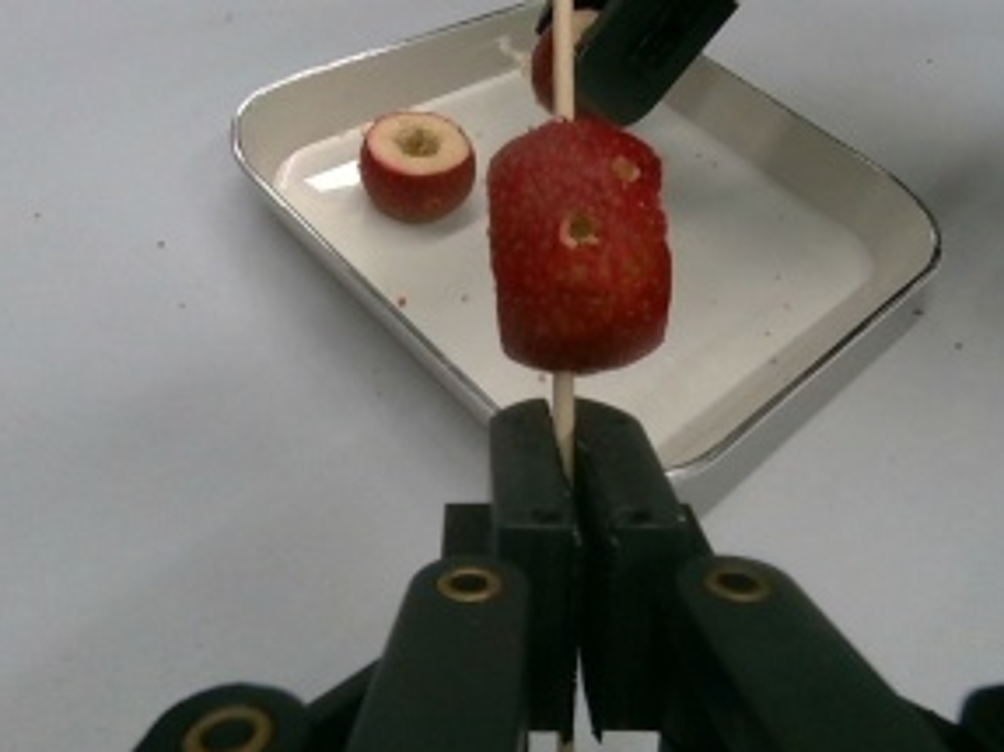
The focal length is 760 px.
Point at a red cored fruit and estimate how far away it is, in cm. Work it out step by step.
Position in the image: (414, 148)
Opposite edges: (362, 167), (474, 167)
Apparent size = 474 - 362 = 112 px
True size: about 2.8 cm
Distance = focal length * true size / apparent size = 760 * 2.8 / 112 = 19.0 cm
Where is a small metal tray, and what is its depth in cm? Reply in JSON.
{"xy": [802, 232], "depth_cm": 22.1}
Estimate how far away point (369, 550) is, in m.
0.148
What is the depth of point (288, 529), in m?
0.148
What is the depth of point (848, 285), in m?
0.211
